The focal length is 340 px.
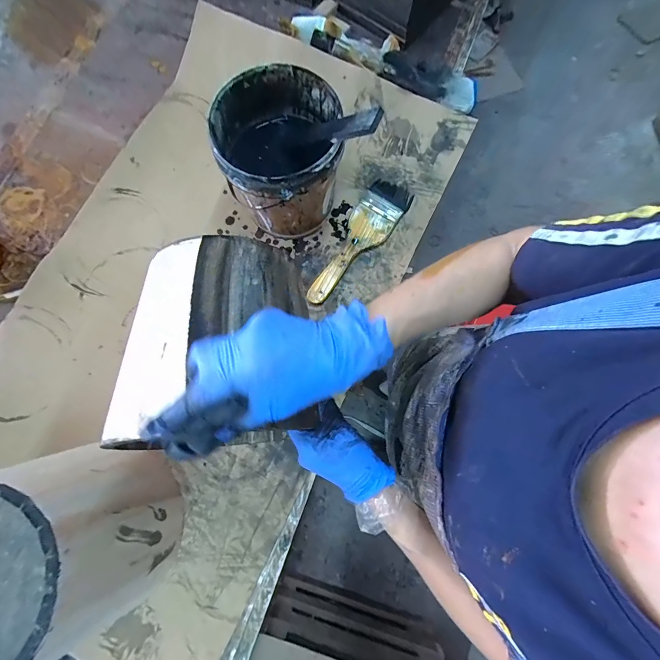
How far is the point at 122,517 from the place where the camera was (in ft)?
1.252

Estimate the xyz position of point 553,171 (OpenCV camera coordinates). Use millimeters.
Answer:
(892, -632, 1374)

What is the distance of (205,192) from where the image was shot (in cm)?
60.7

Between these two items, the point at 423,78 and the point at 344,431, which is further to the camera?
the point at 423,78

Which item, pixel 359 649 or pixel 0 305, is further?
pixel 359 649

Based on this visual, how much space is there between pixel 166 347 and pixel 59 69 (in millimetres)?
732

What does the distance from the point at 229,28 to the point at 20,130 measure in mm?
426

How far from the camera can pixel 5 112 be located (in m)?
0.648

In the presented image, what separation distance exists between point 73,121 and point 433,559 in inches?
34.52

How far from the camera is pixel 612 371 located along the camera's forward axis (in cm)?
17.7

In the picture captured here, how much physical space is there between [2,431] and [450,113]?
873mm

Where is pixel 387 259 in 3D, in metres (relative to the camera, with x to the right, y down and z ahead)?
(0.097, -0.120, 0.580)

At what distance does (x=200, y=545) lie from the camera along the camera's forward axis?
48.0cm

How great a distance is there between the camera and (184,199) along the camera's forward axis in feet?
1.987

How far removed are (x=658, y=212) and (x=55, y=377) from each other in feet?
2.349

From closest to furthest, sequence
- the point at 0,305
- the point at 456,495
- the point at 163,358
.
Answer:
the point at 456,495 → the point at 163,358 → the point at 0,305

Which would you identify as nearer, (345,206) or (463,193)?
(345,206)

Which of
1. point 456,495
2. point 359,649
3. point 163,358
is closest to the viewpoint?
point 456,495

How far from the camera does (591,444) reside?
172 millimetres

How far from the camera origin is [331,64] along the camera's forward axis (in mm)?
605

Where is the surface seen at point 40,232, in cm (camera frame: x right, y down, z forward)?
(-49.9, -16.8, 59.2)

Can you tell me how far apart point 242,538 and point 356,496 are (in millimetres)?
260

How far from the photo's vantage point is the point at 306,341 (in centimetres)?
24.1
